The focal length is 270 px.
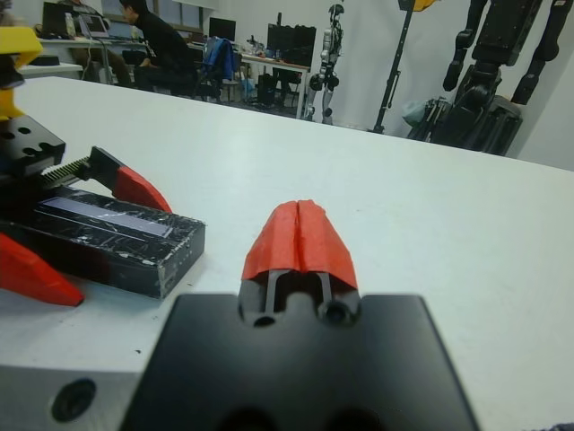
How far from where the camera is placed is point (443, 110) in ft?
6.142

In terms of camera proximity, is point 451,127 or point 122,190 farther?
point 451,127

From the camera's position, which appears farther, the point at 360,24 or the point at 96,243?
the point at 360,24

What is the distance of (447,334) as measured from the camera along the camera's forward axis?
0.551 ft

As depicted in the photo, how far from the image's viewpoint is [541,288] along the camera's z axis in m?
0.221

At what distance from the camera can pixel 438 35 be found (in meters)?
2.112

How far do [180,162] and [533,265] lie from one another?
38.7 cm

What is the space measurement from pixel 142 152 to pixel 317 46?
9.043 feet

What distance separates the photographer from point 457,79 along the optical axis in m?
1.375

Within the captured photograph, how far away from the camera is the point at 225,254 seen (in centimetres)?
20.0

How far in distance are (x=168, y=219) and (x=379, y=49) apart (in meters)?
2.724

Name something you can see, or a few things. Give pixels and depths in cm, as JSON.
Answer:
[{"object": "person", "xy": [158, 50], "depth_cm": 181.8}, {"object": "desk", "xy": [66, 44], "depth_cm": 155.7}]

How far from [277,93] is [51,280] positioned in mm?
3238

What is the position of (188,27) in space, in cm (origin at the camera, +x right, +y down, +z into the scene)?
(-122.5, -235.1, 303.6)

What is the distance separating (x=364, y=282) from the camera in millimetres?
197

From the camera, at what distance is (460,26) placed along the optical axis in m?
2.045

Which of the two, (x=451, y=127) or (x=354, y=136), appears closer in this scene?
(x=354, y=136)

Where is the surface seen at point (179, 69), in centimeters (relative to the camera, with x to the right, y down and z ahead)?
(-82.7, -116.4, 190.2)
